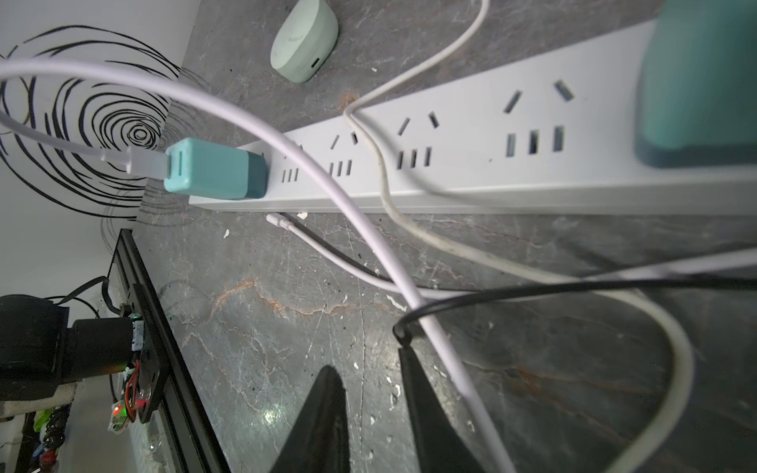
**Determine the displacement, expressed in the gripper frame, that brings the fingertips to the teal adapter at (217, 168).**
Left by 10.3 cm, up by 4.8 cm, forward by 10.5 cm

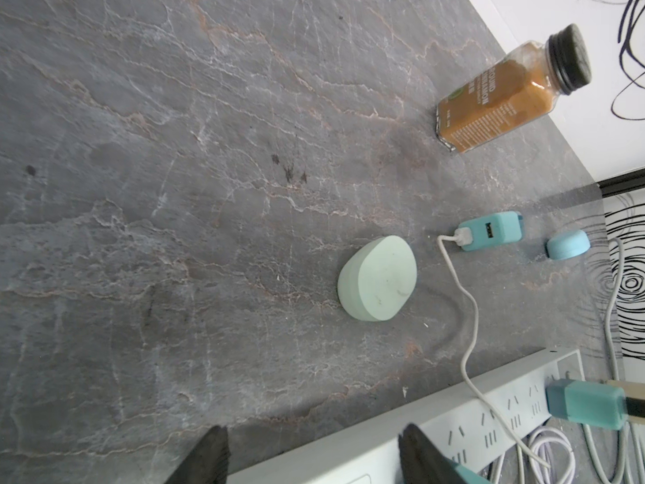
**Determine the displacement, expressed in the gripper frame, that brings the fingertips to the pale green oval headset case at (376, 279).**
Right by 3.8 cm, up by 0.2 cm, forward by 9.1 cm

